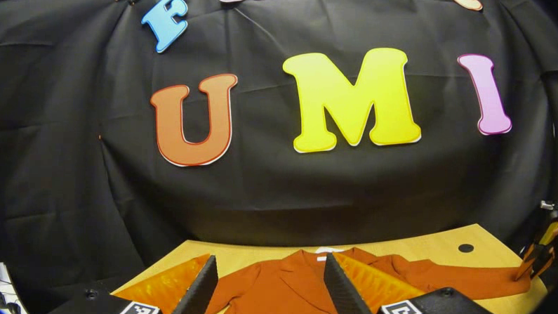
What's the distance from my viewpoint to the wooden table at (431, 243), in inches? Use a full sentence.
The camera is separated from the wooden table at (431, 243) by 20.5 inches.

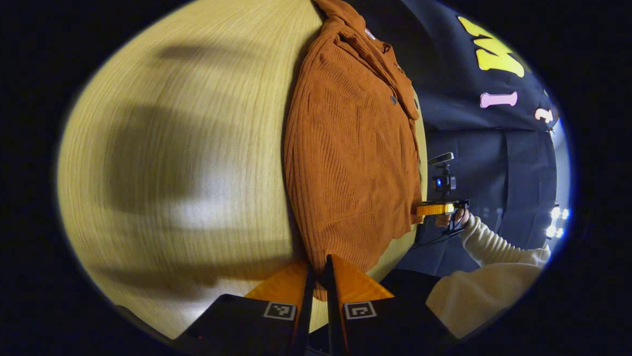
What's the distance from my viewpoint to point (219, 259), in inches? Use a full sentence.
The camera is separated from point (219, 259) by 3.2 inches.

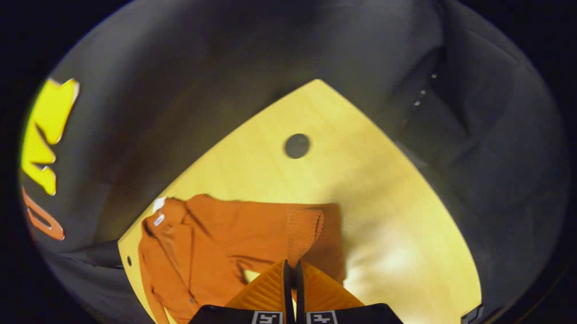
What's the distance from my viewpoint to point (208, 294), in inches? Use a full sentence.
The camera is separated from point (208, 294) by 10.2 inches.

